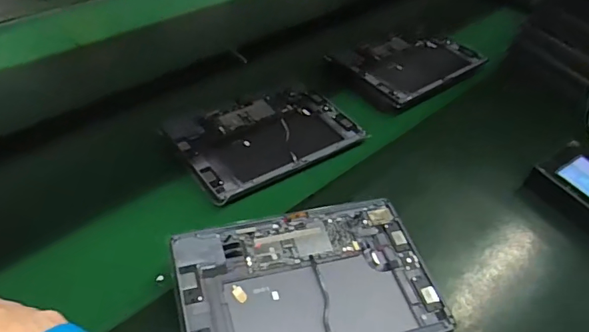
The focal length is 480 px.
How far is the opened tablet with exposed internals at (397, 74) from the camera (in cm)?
89.0
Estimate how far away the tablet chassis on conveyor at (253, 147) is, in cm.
69.9
